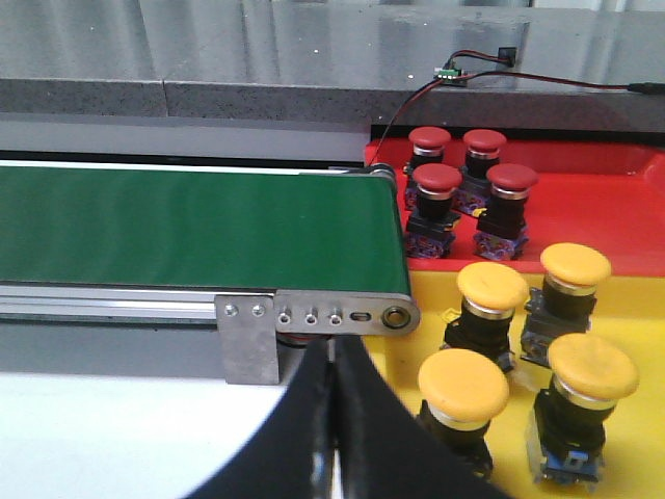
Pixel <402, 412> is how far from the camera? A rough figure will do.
around 0.08 m
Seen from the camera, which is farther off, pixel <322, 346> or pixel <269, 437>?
pixel <322, 346>
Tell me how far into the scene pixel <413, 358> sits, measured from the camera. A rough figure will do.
around 0.34 m
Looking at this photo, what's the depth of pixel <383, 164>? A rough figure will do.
around 0.43 m
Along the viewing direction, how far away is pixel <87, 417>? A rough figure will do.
around 0.30 m
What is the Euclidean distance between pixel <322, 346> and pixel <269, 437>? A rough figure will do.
around 0.03 m
